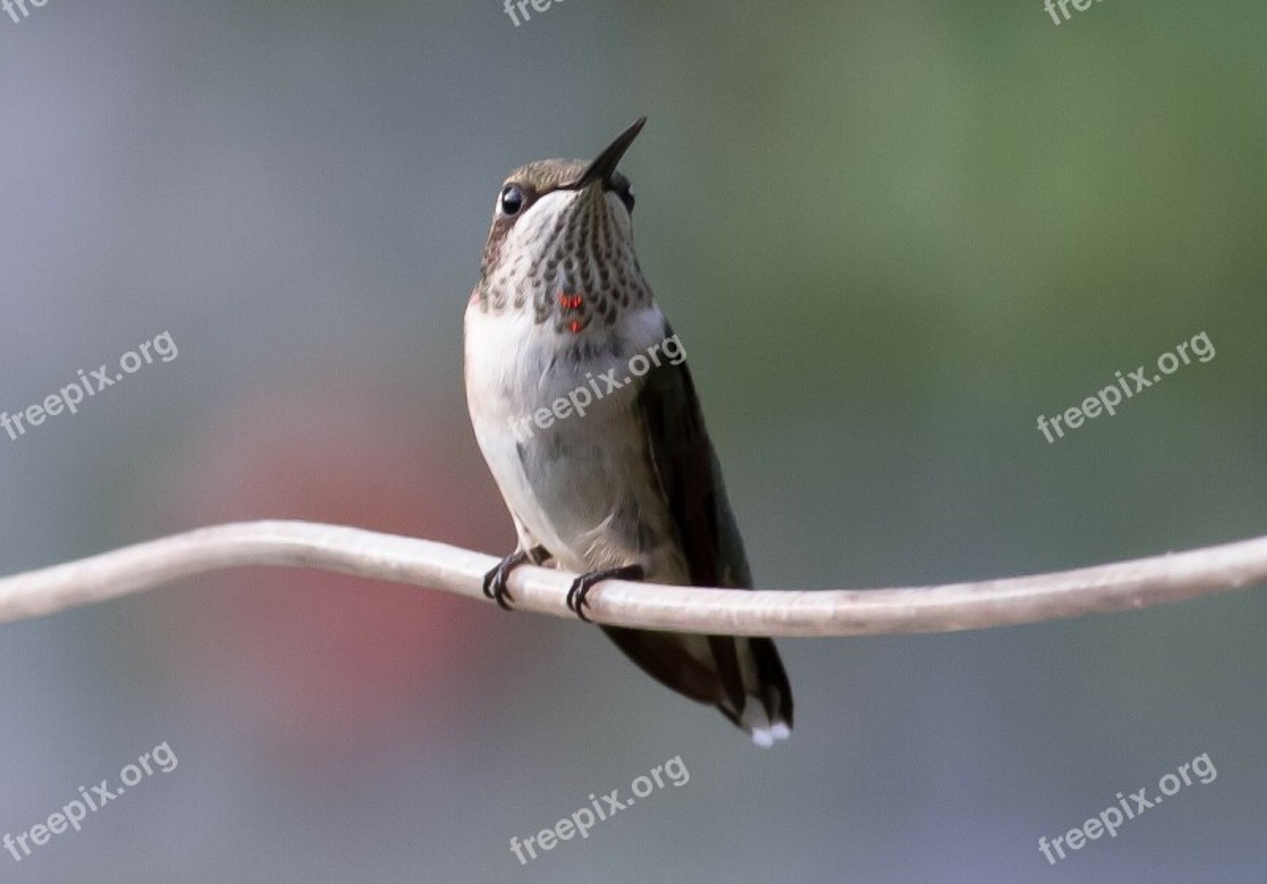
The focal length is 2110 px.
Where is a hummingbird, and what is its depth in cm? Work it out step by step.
Location: (607, 436)
Edge pixels: (517, 170), (759, 745)
Size in the image = sqrt((759 - 517)^2 + (745 - 170)^2) = 624 px
Real size: about 7.1 cm
Depth = focal length * real size / size in the image = 2110 * 7.1 / 624 = 24.0 cm
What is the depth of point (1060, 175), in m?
0.30
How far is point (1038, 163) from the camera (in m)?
0.30
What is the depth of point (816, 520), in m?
0.30
